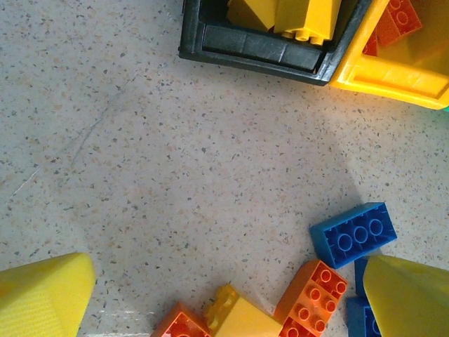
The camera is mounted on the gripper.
Would light from a torch held at the long orange plastic brick at (400, 21) have to travel left or right across the picture to reach the yellow lego at (304, 20)?
left
Would a small rightward step of the gripper, as seen by the wrist camera, shrink its side-to-side gap to the yellow lego at (304, 20)?
yes
